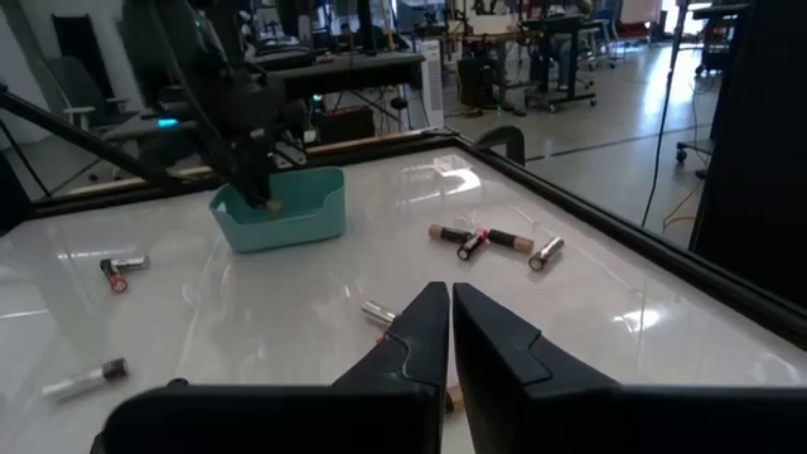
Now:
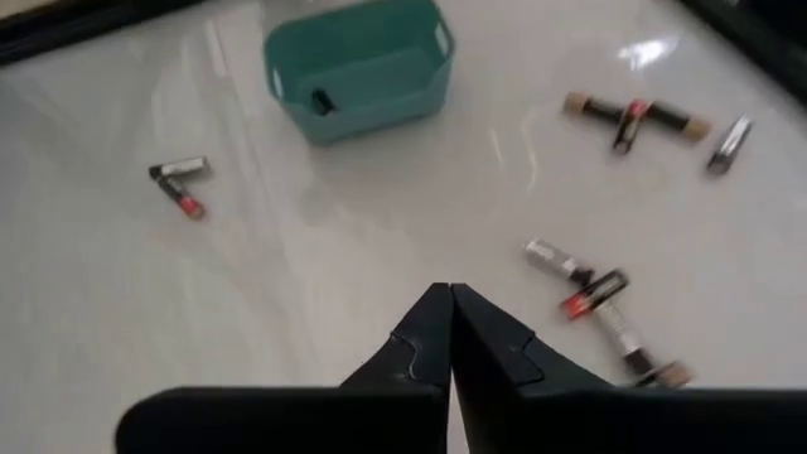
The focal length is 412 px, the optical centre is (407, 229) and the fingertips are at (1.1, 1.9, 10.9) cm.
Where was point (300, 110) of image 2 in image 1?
[229, 220]
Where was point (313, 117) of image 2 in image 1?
[237, 225]
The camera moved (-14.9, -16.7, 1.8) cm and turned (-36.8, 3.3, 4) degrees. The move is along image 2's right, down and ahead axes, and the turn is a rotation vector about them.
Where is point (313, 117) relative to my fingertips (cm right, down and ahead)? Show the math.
Same point in image 1: (237, 225)
Lens distortion: small
Without the rotation = (237, 225) rotated by (36.8, -3.3, -4) degrees = (150, -72)
Disparity in y = -72 - 117 = -189 px
Pixels from centre = -72 - 229 = -301 px
Depth = (focal length * move down - pixels from centre * move ahead) / disparity = (412 * (-16.7) - (-301) * 1.8) / (-189) = (-6880.4 - (-541.8)) / (-189) = -6338.6 / (-189) = 33.5 cm
Right of the camera = (x - centre x) * depth / focal length = (313 - 407) * 33.5 / 412 = -7.6 cm
Down from the camera = (y - centre y) * depth / focal length = (117 - 229) * 33.5 / 412 = -9.1 cm
From the fingertips = (right, down, depth) - fingertips = (-7.6, -9.1, 33.5) - (1.1, 1.9, 10.9) = (-8.7, -11.0, 22.6) cm
If I closed now, would that point be between the fingertips? no
